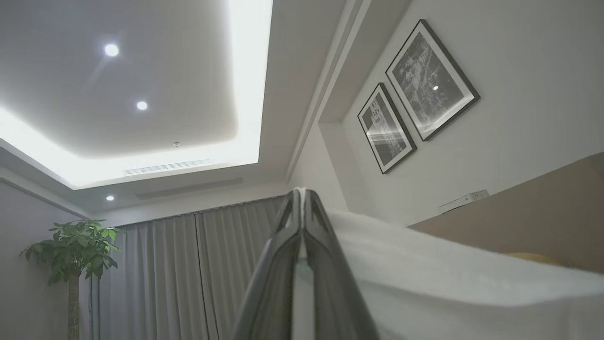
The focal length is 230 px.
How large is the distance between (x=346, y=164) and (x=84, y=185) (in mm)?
3048

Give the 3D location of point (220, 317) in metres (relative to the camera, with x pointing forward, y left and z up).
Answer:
(3.101, 1.113, -1.882)

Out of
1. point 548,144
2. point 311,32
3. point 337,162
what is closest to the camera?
point 548,144

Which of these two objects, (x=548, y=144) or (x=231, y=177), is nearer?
(x=548, y=144)

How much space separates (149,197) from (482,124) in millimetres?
3886

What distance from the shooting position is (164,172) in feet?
9.401

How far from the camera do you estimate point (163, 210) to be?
342.7cm

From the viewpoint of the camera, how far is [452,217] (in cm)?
107.7

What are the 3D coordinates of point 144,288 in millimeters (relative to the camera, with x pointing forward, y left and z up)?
(3029, 2124, -1462)

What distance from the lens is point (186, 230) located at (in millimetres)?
3444

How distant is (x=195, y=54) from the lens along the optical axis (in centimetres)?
172.7

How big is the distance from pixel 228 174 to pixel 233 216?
29.95 inches

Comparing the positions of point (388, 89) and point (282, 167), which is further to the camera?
point (282, 167)

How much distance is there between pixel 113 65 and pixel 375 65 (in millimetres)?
1983

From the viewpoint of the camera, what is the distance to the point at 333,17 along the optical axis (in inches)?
63.55

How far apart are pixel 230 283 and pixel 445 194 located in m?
3.044

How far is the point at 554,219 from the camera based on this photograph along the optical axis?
0.710 metres

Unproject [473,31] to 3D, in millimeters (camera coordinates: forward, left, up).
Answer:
(1097, -850, 740)

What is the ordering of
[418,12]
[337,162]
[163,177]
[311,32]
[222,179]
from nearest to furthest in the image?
1. [418,12]
2. [311,32]
3. [337,162]
4. [163,177]
5. [222,179]

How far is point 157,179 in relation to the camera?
295.6cm

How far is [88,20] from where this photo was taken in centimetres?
133.1

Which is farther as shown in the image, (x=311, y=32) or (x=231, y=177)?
(x=231, y=177)

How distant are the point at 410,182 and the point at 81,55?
2.466m
